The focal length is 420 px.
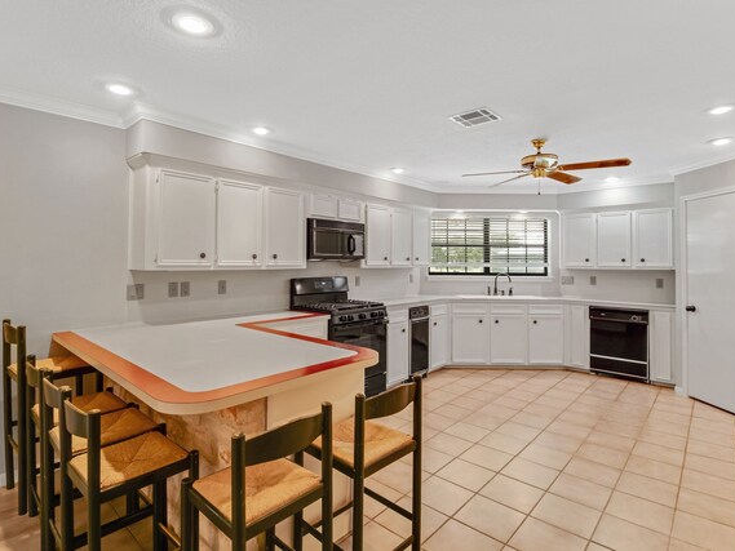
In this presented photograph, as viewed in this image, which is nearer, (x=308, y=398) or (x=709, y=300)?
(x=308, y=398)

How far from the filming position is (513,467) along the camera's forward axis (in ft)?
9.84

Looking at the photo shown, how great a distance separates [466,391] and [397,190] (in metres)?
2.57

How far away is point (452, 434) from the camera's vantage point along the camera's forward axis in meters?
3.55

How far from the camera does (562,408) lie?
4256 mm

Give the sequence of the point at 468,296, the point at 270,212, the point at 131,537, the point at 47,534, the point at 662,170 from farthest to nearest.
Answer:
the point at 468,296
the point at 662,170
the point at 270,212
the point at 131,537
the point at 47,534

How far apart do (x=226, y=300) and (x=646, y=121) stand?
376 centimetres

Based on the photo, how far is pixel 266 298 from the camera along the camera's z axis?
4.14 metres

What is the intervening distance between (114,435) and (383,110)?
2615mm

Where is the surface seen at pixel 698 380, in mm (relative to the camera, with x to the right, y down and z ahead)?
(3470, 1099, 4531)

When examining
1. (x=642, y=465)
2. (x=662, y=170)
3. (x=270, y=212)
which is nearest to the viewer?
(x=642, y=465)

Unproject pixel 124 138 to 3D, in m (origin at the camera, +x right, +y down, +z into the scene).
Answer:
(-1.86, -1.05, 3.21)

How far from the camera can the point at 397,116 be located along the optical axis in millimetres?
3257

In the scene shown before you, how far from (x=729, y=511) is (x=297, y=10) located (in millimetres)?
3574

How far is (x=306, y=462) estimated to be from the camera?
201 cm

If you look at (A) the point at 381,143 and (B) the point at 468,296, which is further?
(B) the point at 468,296

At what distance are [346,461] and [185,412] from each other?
647mm

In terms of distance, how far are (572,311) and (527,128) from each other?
123 inches

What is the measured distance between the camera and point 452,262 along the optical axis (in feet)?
21.0

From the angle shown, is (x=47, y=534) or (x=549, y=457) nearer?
(x=47, y=534)

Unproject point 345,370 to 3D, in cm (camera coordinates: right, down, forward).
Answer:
(-10, 45, 198)

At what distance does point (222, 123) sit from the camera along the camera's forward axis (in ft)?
10.9

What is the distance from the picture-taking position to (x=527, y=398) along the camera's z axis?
456 cm
